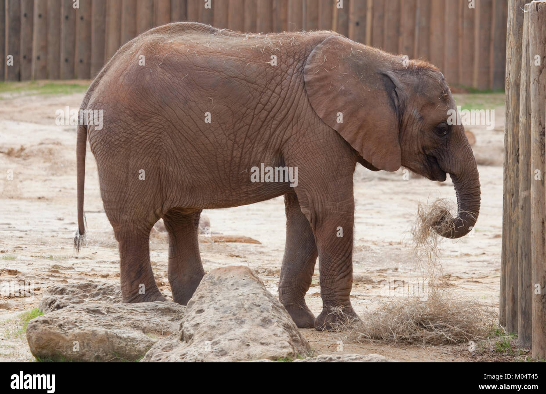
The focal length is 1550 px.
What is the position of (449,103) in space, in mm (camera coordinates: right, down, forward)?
(1455, -768, 12700)

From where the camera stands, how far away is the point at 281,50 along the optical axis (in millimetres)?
12641

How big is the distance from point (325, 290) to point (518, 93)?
7.67ft

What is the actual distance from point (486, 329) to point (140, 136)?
3.12m

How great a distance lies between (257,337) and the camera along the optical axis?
9390mm

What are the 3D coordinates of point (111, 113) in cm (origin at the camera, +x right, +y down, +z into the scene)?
(-128, -66, 1225)

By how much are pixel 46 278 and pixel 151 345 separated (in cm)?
526

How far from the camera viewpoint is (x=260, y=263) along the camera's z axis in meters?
18.1

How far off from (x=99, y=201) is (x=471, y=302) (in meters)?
11.1

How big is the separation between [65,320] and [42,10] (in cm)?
2472

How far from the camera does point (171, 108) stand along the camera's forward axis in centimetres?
1225

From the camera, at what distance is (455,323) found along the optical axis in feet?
40.0

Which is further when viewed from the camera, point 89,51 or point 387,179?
point 89,51

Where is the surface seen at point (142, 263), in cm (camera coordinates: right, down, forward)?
(-107, 54, 1264)

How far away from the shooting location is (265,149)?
1250 cm

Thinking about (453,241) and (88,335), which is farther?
(453,241)

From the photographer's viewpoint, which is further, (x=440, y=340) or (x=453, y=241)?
(x=453, y=241)

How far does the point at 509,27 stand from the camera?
38.6 ft

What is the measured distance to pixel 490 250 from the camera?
20111 millimetres

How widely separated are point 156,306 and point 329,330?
1716mm

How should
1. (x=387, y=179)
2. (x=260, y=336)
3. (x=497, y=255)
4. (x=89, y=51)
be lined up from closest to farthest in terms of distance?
(x=260, y=336) → (x=497, y=255) → (x=387, y=179) → (x=89, y=51)

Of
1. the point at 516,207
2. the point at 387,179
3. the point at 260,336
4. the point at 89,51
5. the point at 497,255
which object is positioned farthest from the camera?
the point at 89,51

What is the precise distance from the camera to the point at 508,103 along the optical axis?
459 inches
